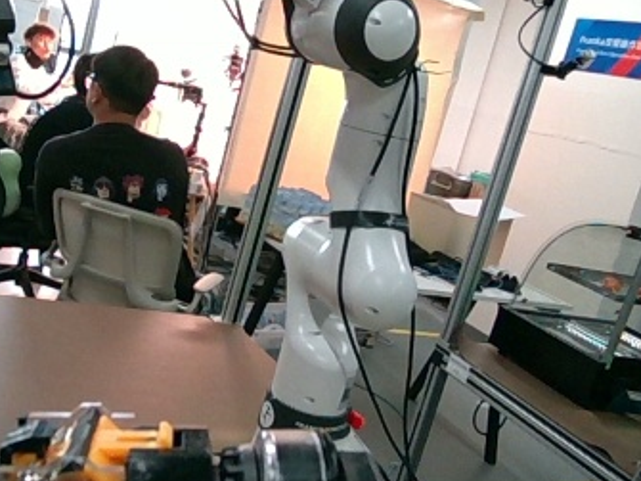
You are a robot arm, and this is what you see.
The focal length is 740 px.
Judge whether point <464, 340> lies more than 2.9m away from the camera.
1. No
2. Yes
1

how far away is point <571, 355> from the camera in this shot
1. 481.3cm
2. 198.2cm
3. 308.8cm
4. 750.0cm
2

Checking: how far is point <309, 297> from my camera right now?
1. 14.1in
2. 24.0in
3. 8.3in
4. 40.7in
4

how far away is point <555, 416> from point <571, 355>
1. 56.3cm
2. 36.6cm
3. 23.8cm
3

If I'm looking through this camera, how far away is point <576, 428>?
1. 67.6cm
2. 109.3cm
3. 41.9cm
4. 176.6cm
4

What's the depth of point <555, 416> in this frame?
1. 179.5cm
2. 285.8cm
1

